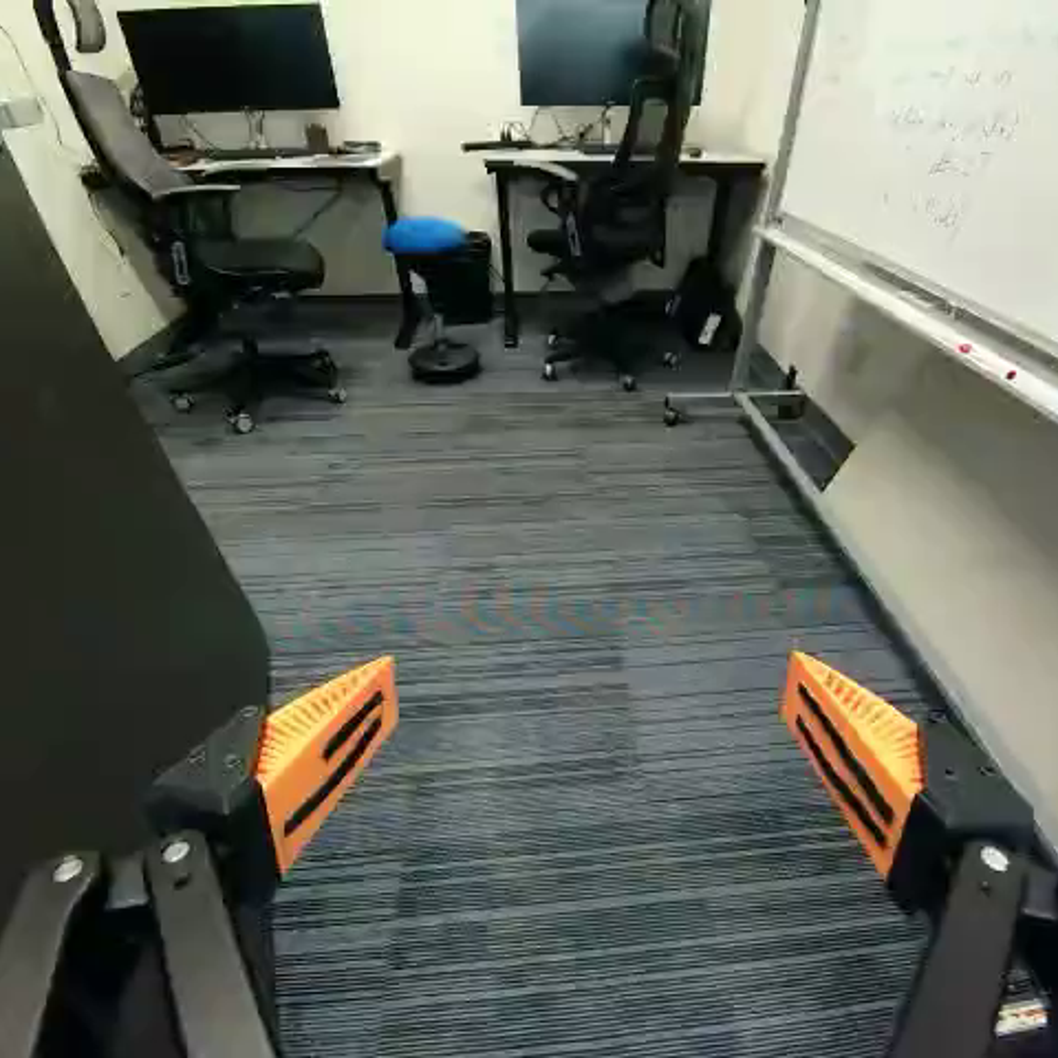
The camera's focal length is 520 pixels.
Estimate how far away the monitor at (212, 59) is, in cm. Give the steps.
Physical span ~ 80.5 cm
Endpoints: (133, 63), (329, 54)
Span in the image = sqrt((329 - 133)**2 + (63 - 54)**2) = 196 px
Distance from the camera = focal length * physical span / span in the image = 520 * 80.5 / 196 = 213.6 cm
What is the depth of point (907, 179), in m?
1.06
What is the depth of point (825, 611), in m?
1.32
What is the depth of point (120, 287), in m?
2.25
